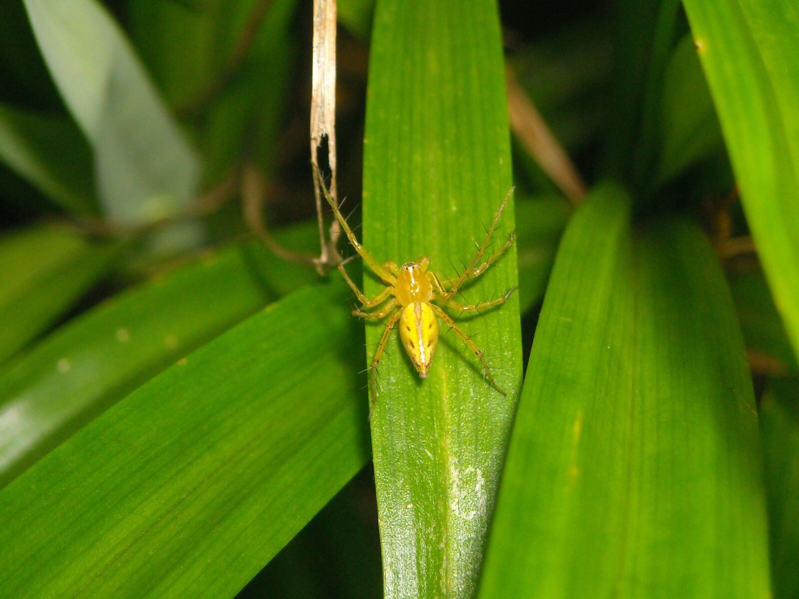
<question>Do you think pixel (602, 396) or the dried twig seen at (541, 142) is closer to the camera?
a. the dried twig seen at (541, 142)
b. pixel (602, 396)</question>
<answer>b</answer>
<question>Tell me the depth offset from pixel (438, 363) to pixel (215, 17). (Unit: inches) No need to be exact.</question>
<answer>1 in</answer>
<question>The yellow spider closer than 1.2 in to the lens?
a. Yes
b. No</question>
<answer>b</answer>
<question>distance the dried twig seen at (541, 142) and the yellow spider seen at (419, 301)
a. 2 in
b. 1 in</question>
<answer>b</answer>
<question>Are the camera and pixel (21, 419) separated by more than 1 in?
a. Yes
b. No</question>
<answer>a</answer>
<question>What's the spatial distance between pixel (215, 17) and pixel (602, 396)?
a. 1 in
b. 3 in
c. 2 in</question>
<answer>c</answer>
